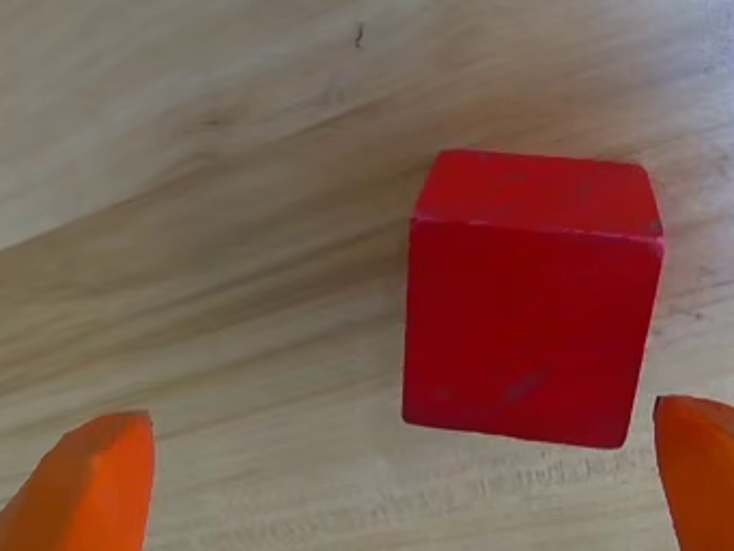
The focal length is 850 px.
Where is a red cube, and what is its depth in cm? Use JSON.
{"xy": [532, 300], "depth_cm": 13.6}
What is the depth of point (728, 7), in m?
0.145
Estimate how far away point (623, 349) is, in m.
0.137
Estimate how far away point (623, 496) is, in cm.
20.2
